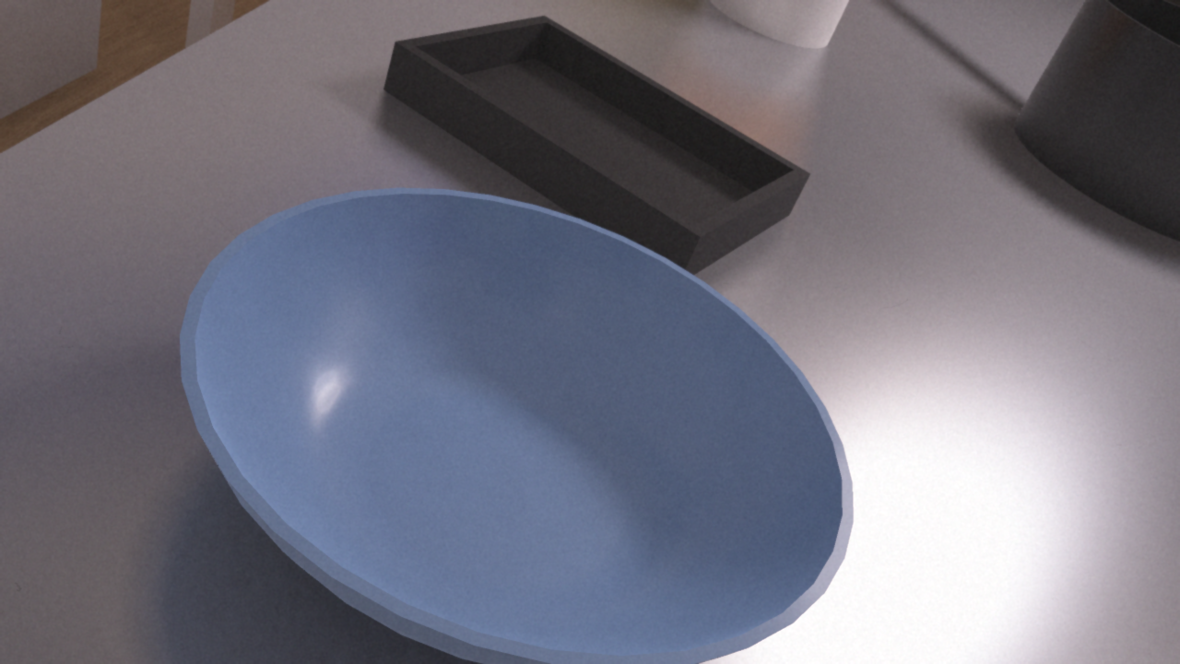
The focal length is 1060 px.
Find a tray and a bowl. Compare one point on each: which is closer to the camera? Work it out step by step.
Tray: at (603, 129), depth ≈ 47.0 cm
Bowl: at (514, 431), depth ≈ 29.0 cm
Comparison: 29.0 < 47.0
Answer: bowl
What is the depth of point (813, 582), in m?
0.23
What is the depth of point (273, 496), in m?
0.23
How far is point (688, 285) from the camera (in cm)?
31.2
